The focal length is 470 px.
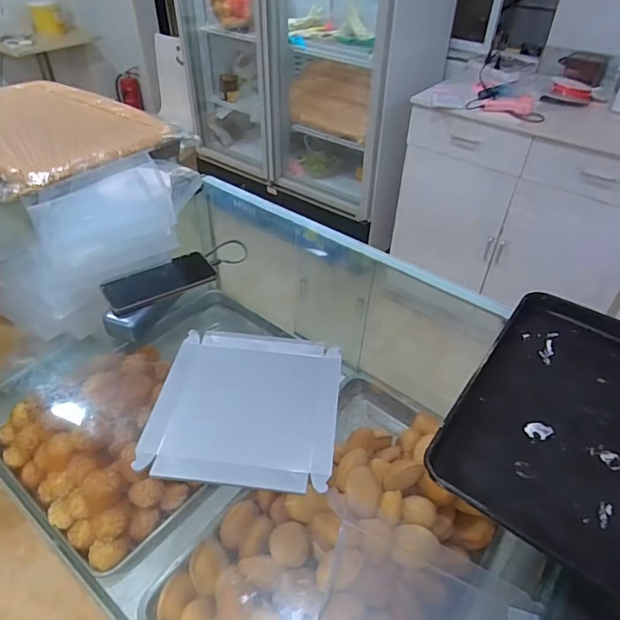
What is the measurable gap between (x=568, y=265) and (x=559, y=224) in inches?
5.99

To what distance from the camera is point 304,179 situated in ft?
7.546

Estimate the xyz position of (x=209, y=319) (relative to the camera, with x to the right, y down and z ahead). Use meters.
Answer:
(-0.263, 0.024, 1.235)

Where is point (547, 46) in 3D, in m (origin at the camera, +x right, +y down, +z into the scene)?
(1.013, -1.126, 2.019)

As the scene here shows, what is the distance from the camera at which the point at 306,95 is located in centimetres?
212.9

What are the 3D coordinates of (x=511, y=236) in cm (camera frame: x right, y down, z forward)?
(74.4, -27.2, 174.3)

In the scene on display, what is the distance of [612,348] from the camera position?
66.7 cm

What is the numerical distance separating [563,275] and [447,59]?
1.098 m

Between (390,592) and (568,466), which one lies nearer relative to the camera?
(568,466)

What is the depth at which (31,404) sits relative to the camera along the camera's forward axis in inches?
33.81

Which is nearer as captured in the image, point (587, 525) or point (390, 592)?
point (587, 525)

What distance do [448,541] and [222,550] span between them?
1.205ft

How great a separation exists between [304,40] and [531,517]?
2.111 m

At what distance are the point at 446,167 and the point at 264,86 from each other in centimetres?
92.0

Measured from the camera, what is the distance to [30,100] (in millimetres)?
1201

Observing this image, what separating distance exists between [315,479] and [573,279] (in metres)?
1.511

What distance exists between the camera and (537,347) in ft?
2.268

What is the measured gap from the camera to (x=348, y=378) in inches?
40.71

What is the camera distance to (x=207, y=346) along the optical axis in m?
0.659

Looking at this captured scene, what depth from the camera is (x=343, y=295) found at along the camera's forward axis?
2.369m

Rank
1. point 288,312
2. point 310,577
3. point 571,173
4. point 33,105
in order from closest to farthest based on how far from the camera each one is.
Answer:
point 310,577, point 33,105, point 571,173, point 288,312

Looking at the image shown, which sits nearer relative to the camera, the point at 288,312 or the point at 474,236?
the point at 474,236

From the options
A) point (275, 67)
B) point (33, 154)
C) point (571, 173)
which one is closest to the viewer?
point (33, 154)
